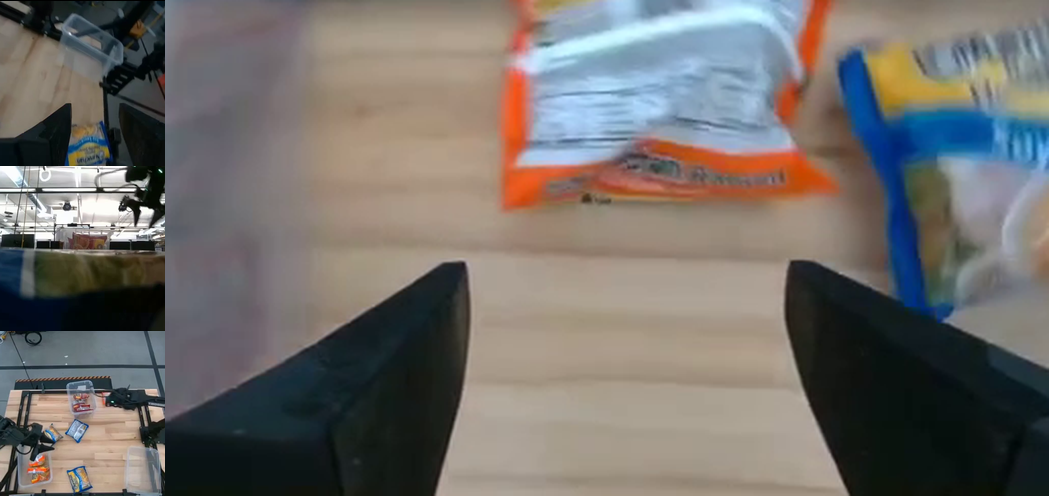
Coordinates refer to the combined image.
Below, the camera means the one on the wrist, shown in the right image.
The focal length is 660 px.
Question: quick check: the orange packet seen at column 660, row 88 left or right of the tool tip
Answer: right

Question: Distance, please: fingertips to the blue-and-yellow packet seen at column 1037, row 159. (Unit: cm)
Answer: 21.3 cm

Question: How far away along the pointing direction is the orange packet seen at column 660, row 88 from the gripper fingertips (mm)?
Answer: 175 mm

